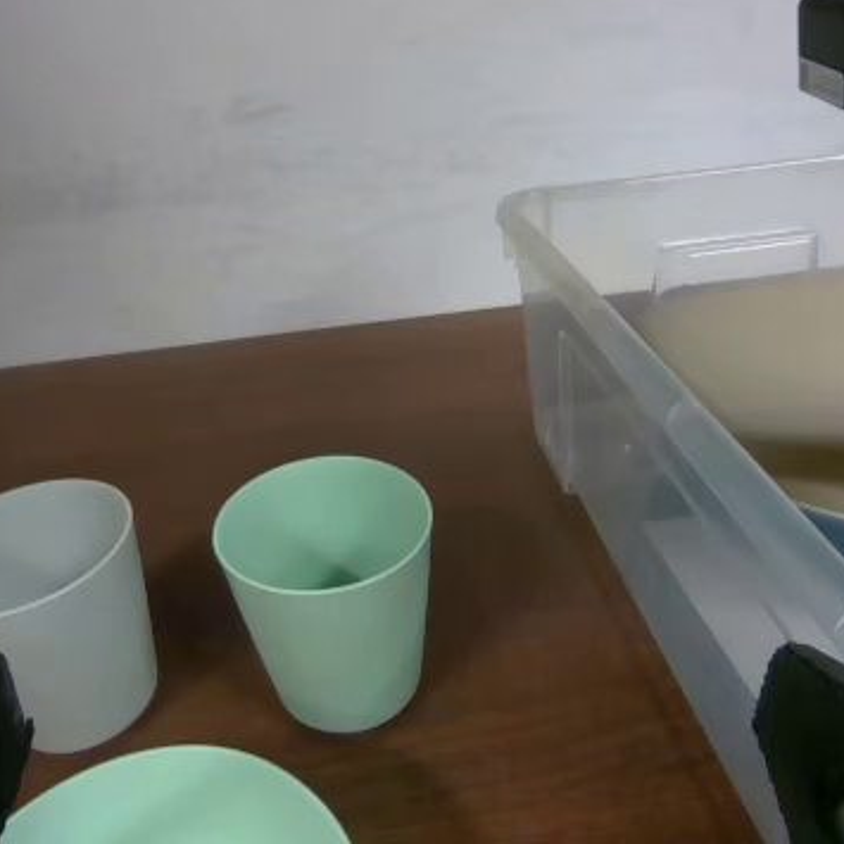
### Say whether the arm needs to shift left or right to align with the white cup near [24, 578].
The answer is left.

### the mint-green cup near [326, 524] less than 0.4 m from the end effector fingertips
yes

### If the gripper moves 0.08 m in the direction it points, is it still short of the white cup near [24, 578], or not?
yes

